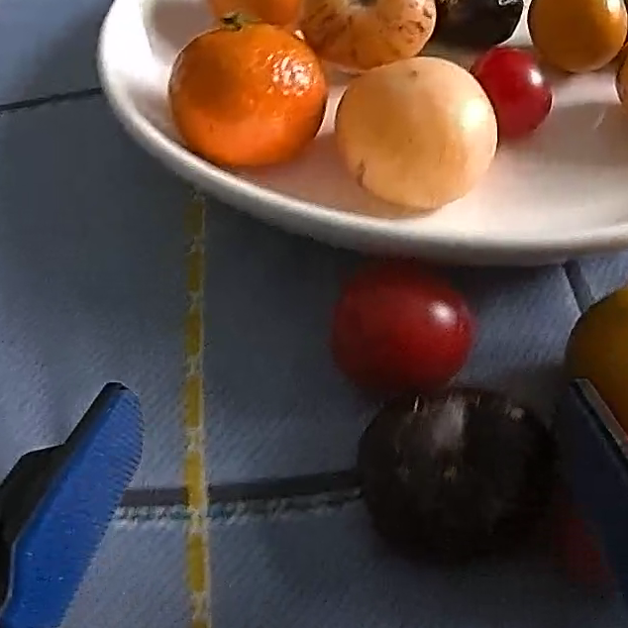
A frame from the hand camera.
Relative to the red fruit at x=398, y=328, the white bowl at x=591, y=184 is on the right in the image.
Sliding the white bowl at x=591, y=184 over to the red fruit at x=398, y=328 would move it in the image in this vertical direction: down.
